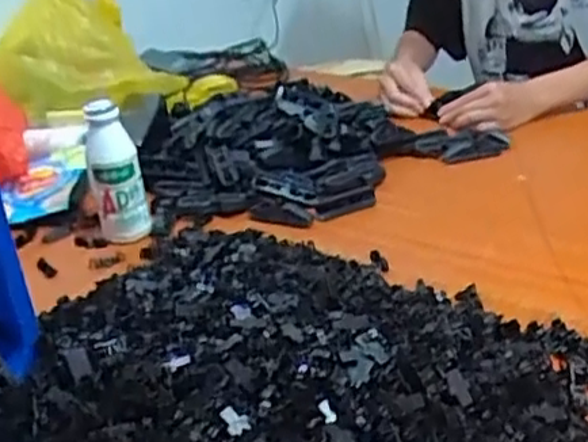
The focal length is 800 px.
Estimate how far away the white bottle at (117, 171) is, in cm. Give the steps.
Endpoints: (98, 99), (129, 243)
True size ≈ 14.7 cm
Size in the image = √((129 - 98)² + (243 - 99)²) = 147 px
Distance from the camera = focal length · true size / size in the image = 800 · 14.7 / 147 = 80.0 cm
